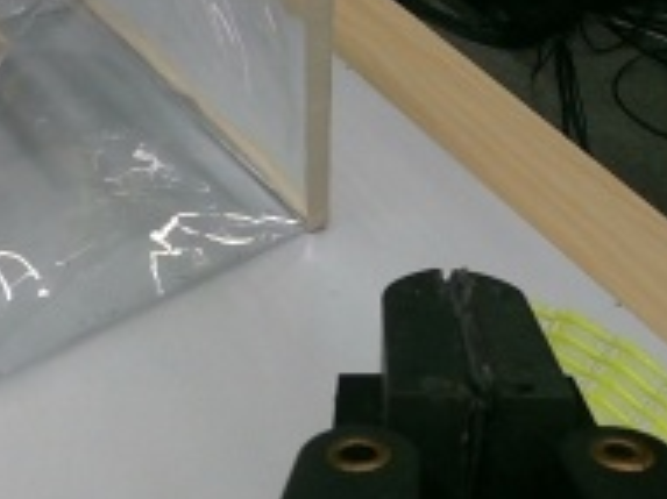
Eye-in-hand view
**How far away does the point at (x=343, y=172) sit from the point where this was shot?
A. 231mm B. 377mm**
B

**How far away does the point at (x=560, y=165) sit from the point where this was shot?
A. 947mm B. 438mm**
B

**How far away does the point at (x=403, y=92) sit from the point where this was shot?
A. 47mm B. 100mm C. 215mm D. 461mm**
D

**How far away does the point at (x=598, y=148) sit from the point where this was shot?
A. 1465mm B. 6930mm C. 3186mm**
A

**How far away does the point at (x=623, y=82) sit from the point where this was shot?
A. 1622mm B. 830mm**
A

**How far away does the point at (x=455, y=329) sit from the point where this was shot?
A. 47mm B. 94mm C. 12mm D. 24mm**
B

